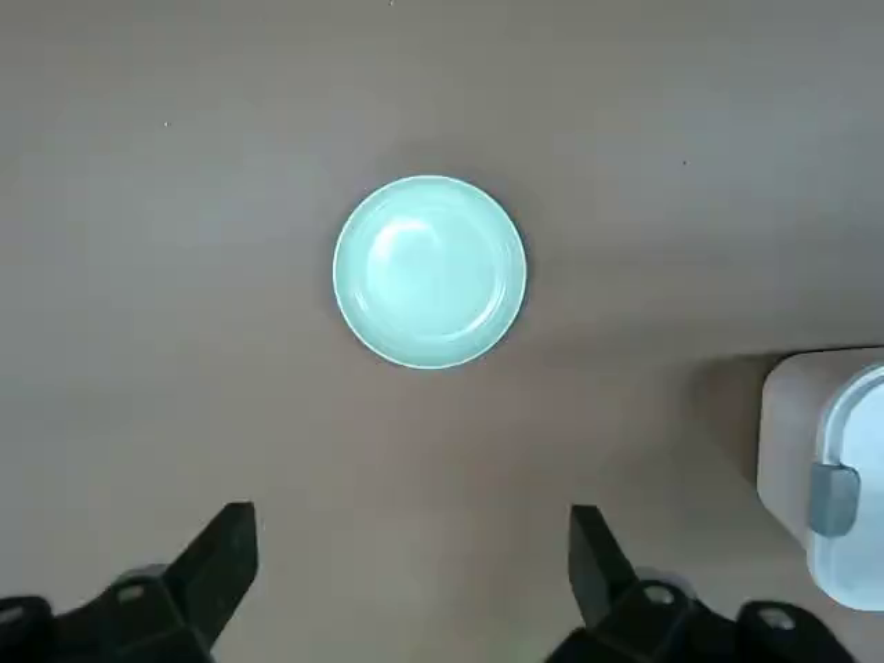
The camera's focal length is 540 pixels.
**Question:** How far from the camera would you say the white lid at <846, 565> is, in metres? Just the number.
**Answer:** 0.481

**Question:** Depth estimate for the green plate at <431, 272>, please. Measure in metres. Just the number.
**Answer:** 0.567

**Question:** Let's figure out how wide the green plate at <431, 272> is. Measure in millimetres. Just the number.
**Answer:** 200

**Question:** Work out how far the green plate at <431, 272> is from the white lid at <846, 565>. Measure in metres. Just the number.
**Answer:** 0.474

